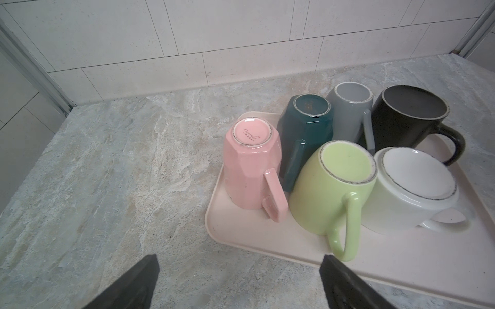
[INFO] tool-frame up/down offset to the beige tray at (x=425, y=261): down: 4 inches
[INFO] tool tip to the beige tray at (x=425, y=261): 11 inches
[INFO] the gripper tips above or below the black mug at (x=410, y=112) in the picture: below
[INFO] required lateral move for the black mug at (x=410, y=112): right
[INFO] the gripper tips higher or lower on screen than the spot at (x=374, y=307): higher
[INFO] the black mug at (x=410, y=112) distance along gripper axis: 7 inches
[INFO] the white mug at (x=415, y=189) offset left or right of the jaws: right: 8 inches
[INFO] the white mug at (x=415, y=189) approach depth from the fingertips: 4 inches
